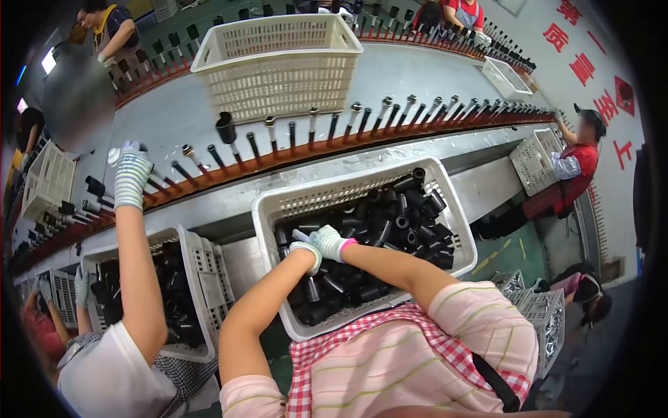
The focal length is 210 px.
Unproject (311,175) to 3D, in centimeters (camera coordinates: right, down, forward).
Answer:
(-4.0, -6.6, 62.2)

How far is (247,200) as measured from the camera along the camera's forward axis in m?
0.567

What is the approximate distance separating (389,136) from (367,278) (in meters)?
0.456

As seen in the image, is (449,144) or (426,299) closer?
(426,299)

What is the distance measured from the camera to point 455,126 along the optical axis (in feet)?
2.474

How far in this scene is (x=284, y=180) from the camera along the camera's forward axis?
1.984ft

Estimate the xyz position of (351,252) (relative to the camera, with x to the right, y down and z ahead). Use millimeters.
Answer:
(63, 127, 495)

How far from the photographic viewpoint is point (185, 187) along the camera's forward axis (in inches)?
20.93

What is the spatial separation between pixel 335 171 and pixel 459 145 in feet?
1.807

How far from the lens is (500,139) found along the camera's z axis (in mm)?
790

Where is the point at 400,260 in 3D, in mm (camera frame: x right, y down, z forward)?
(147, 121, 385)

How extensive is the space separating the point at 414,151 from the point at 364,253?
427 millimetres

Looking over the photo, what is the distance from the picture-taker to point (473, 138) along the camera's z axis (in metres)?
0.762

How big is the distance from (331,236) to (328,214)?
0.131 m

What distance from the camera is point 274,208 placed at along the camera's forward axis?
22.28 inches

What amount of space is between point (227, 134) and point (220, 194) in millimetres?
226

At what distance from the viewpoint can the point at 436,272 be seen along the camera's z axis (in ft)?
1.081

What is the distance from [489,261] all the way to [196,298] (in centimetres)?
206.2

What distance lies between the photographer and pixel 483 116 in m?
0.732
